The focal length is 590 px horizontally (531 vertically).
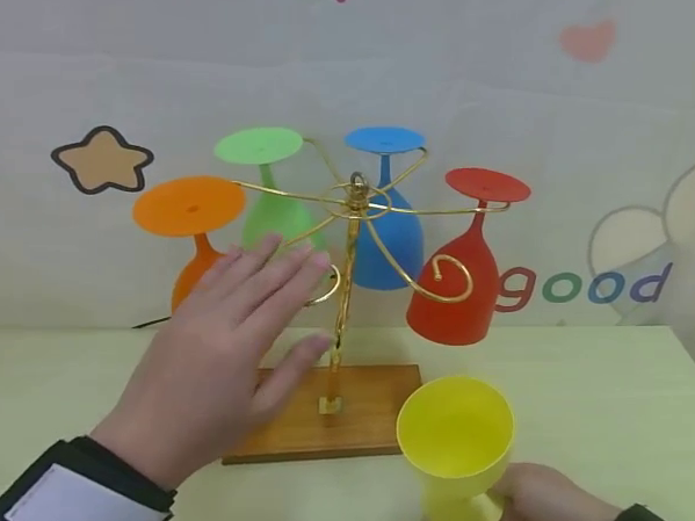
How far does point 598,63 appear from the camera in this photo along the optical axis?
0.599 m

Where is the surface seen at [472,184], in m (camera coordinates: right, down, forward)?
(0.107, -0.073, 0.502)

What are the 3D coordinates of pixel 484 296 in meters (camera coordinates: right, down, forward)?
(0.129, 0.038, 0.552)

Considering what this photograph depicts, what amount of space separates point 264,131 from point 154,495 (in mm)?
326

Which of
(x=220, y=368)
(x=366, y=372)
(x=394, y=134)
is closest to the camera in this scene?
(x=220, y=368)

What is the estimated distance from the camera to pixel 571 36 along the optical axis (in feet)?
1.914

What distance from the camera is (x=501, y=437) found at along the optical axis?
0.446 meters

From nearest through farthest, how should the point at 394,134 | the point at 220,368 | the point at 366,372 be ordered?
the point at 220,368 < the point at 394,134 < the point at 366,372

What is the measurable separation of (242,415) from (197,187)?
201mm

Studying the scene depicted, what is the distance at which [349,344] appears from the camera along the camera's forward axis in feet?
2.479

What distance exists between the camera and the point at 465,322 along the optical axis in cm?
56.2

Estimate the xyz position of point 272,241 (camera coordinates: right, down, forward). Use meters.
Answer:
(-0.048, -0.015, 0.408)

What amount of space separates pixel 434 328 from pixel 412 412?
0.131 meters

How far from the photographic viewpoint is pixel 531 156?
662mm

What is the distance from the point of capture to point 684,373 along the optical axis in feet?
2.423

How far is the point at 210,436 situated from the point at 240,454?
1.018ft

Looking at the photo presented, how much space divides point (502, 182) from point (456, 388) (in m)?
0.199

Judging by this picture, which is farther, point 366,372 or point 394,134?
point 366,372

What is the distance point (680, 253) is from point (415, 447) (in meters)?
0.524

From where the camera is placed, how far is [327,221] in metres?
0.463

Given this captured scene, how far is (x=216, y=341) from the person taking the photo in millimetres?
358

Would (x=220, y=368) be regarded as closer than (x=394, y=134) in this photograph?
Yes
